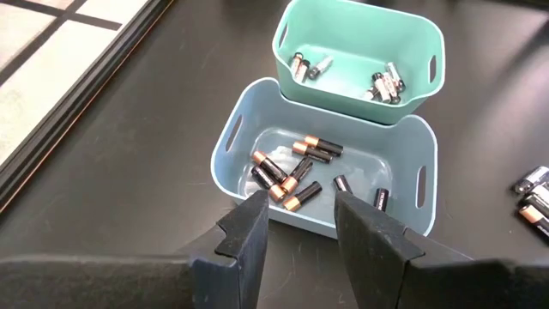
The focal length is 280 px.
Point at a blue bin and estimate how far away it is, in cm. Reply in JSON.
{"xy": [389, 150], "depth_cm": 32.7}
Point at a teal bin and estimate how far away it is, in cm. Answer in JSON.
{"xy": [372, 35], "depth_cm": 40.1}
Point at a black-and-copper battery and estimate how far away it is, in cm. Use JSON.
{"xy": [290, 184], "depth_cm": 30.9}
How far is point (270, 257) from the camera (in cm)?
28.7
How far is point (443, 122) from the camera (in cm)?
38.1
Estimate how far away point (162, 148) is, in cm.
34.4
